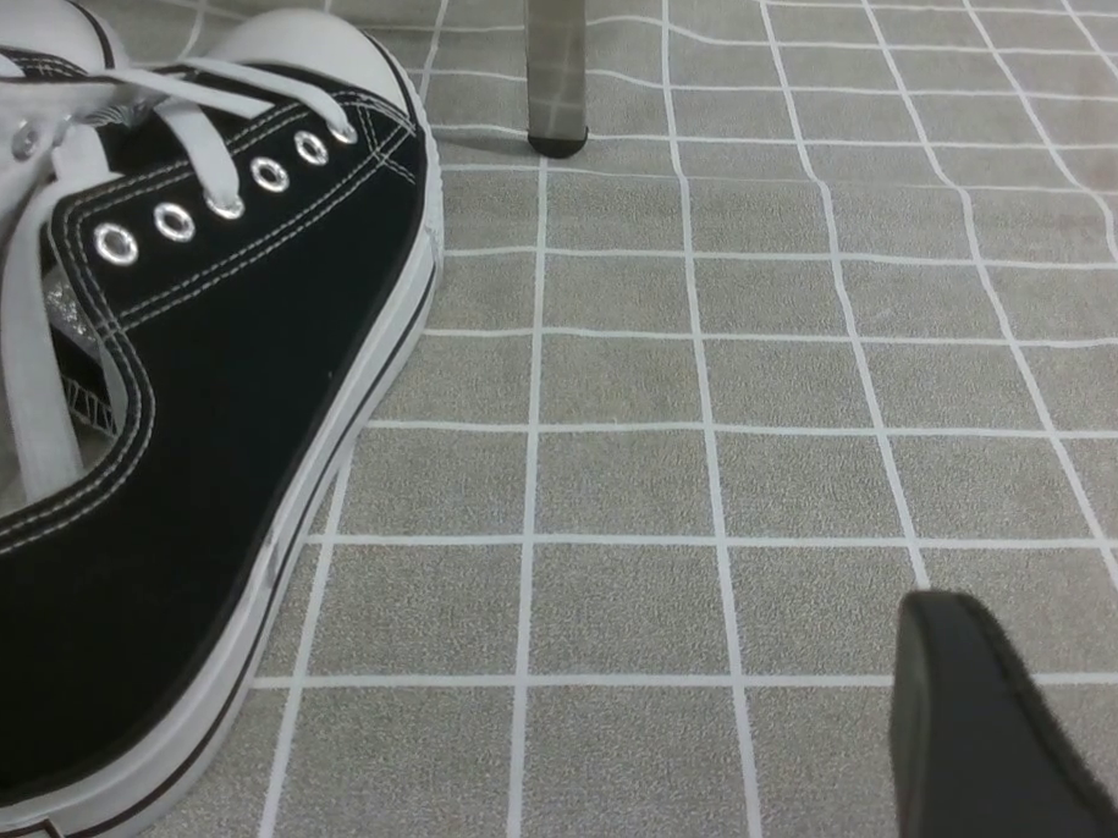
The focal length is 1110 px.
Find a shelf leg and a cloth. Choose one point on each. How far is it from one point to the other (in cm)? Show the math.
Shelf leg: at (554, 58), depth ≈ 41.4 cm
Cloth: at (797, 386), depth ≈ 33.2 cm
Difference in the image plane ≈ 14.7 cm
Depth difference = 41.4 - 33.2 = 8.2 cm
Straight-line distance = sqrt(difference in the image plane^2 + depth difference^2) = sqrt(14.7^2 + 8.2^2) = 16.8 cm
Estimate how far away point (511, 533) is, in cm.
28.8
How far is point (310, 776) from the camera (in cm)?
23.7
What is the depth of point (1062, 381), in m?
0.337
